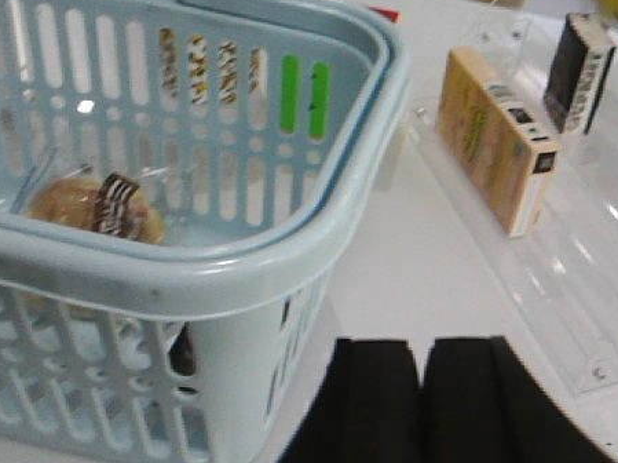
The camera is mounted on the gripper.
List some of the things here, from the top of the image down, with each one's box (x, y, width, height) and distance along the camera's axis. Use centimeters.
orange small box: [438, 47, 121, 190]; 51.8 cm
packaged bread: [28, 174, 137, 70]; 41.4 cm

